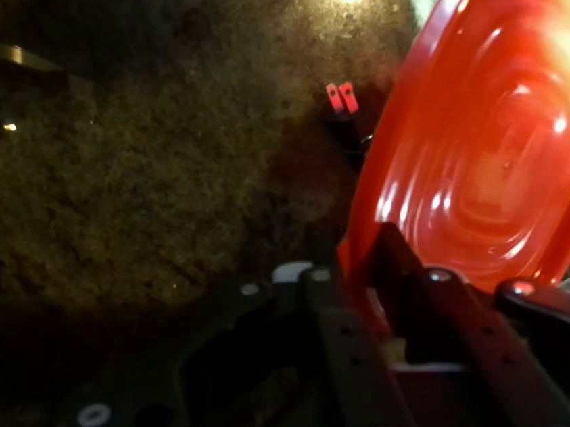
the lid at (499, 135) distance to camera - 0.18m
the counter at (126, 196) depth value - 0.28m
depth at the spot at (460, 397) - 0.09m
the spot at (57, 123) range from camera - 0.27m
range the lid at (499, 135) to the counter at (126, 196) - 0.20m
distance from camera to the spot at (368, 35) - 0.28m
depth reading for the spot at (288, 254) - 0.30m
